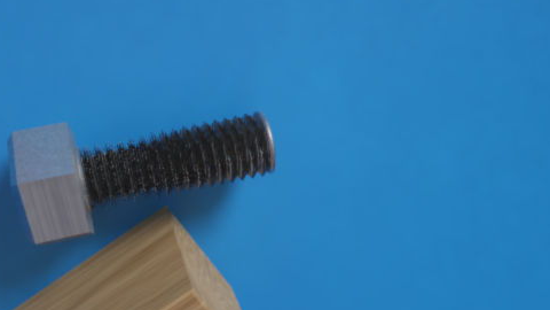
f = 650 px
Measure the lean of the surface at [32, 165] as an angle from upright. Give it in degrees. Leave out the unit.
30

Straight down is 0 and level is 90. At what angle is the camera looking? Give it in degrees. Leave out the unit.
27

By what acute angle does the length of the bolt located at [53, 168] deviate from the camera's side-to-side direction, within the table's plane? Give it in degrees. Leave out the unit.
6

